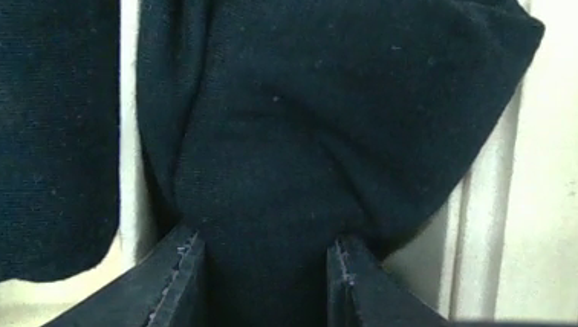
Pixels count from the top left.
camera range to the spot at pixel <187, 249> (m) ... 0.120
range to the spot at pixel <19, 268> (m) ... 0.136
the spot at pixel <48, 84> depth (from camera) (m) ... 0.133
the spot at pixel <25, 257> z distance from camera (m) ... 0.135
